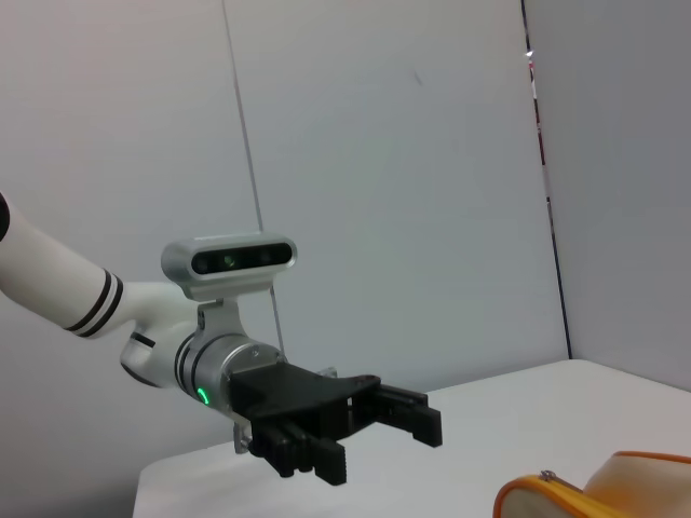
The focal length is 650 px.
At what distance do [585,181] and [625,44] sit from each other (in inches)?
7.20

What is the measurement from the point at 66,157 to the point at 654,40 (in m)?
0.68

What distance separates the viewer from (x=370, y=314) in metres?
0.90

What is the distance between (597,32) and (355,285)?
1.409ft

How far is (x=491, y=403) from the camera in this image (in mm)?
823

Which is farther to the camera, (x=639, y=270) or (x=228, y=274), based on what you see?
(x=639, y=270)

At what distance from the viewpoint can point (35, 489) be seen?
2.595 ft

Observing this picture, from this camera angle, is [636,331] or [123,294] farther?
[636,331]

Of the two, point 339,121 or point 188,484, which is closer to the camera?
point 188,484

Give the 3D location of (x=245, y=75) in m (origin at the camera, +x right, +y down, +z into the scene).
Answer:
(-0.136, -0.236, 0.833)

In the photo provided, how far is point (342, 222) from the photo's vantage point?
2.881 ft

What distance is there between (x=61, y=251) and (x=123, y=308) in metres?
0.07

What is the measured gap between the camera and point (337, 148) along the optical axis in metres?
0.87

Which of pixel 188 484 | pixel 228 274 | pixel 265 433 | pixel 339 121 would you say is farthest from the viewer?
pixel 339 121

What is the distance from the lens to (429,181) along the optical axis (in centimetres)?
90.2

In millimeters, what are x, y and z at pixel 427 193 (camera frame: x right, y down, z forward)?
(103, -93, 903)

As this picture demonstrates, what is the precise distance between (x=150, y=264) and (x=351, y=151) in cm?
29.8

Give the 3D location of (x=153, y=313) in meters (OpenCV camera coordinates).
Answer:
(-0.170, 0.045, 0.562)

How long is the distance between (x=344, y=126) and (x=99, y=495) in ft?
1.83

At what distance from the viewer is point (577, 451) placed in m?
0.66

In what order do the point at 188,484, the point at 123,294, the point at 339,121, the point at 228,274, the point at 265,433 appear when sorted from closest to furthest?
1. the point at 265,433
2. the point at 228,274
3. the point at 123,294
4. the point at 188,484
5. the point at 339,121

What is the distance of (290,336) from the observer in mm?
871

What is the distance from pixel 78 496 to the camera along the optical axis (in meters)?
0.80
